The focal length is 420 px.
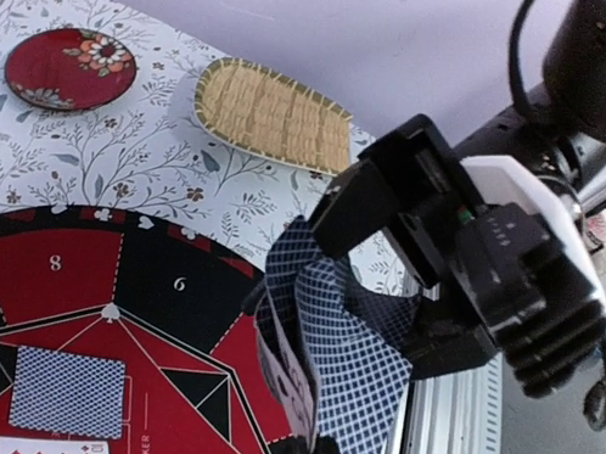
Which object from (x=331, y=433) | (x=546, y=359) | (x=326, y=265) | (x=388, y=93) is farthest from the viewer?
(x=388, y=93)

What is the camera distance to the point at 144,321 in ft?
1.031

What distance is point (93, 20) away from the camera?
0.482m

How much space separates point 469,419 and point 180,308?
0.335 metres

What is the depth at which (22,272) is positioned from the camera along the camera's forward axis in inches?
11.16

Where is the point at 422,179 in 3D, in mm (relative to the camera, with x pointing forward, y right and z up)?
(157, 47, 19)

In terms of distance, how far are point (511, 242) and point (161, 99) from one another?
45.6cm

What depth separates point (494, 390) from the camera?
1.476ft

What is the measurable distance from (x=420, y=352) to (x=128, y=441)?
0.749 feet

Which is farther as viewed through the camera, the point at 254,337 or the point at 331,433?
the point at 254,337

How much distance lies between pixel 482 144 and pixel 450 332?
8.3cm

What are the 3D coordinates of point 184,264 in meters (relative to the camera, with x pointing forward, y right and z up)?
(0.360, -0.106, -0.033)

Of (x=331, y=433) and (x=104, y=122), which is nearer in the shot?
(x=331, y=433)

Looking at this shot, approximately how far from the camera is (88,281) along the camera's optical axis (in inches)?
12.13

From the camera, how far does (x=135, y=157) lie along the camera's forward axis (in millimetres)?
399

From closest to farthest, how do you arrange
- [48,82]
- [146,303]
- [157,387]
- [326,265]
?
[326,265] → [157,387] → [146,303] → [48,82]

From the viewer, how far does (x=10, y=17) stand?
1.368 ft

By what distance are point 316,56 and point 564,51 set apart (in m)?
0.527

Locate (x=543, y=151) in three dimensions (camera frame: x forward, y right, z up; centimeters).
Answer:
(15.7, 10.4, 3.4)

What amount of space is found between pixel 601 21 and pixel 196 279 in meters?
0.340

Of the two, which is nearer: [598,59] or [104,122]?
[598,59]

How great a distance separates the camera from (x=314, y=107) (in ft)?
1.777

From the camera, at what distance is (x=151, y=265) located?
344 mm
